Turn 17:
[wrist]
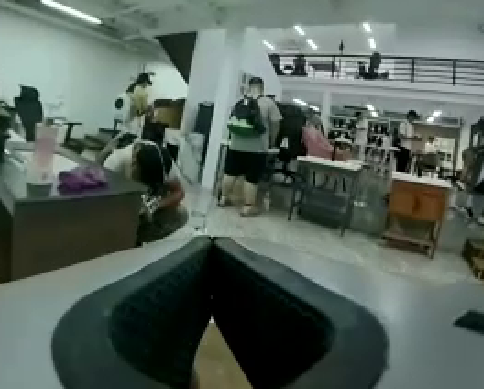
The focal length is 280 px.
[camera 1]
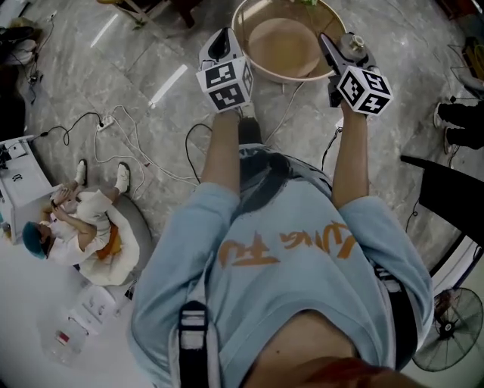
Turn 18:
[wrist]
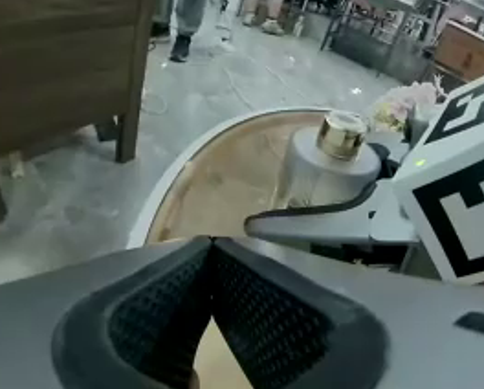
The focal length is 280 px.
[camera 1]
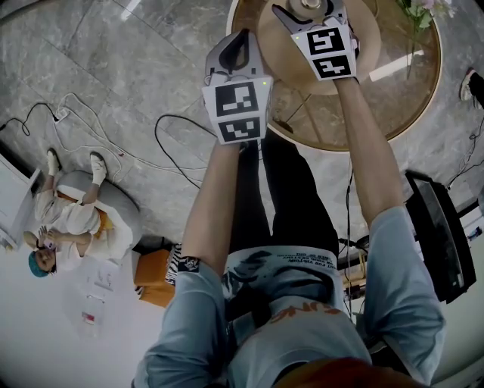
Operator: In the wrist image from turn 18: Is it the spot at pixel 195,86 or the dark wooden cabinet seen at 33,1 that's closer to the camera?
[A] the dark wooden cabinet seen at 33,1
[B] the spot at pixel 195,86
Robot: [A] the dark wooden cabinet seen at 33,1
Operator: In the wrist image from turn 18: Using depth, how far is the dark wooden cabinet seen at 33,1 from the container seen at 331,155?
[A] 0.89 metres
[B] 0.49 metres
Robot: [B] 0.49 metres
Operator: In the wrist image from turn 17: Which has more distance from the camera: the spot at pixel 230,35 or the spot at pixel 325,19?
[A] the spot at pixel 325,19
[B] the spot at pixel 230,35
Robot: [B] the spot at pixel 230,35
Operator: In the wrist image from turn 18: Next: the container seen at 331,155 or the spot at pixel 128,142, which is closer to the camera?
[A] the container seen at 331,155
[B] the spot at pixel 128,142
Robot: [A] the container seen at 331,155
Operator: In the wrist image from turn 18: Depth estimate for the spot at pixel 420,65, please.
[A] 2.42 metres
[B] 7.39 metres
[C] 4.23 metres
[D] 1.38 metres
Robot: [A] 2.42 metres
